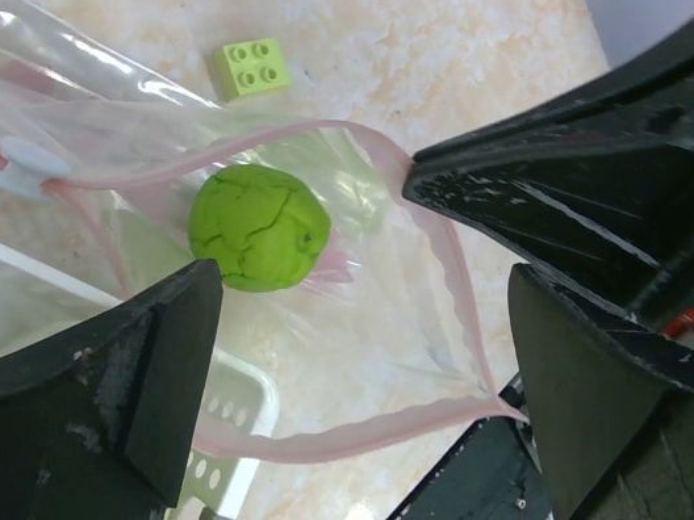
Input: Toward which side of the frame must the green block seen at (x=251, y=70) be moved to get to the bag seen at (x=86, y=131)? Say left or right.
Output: left
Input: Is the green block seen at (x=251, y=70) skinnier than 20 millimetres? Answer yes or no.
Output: no
